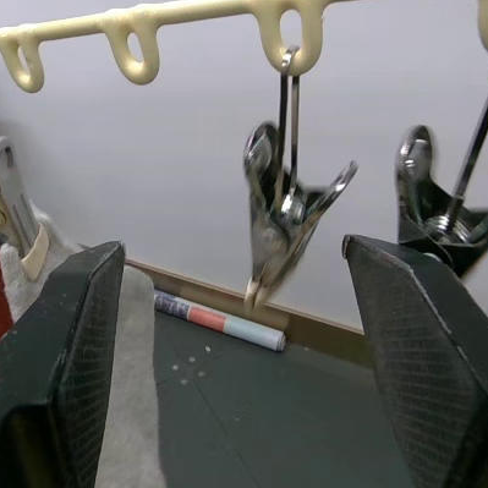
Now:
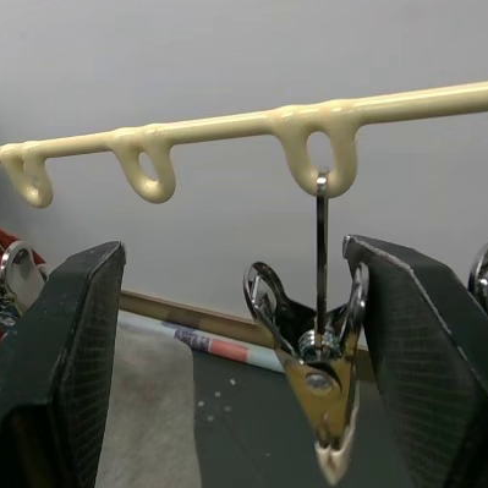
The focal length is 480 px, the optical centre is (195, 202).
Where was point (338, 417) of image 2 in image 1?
moved
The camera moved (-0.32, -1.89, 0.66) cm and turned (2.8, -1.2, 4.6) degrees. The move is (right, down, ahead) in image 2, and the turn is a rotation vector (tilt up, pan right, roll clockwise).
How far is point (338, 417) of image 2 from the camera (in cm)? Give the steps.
Match in image 1: it moved, so can't triangulate
Depth ≈ 10.6 cm
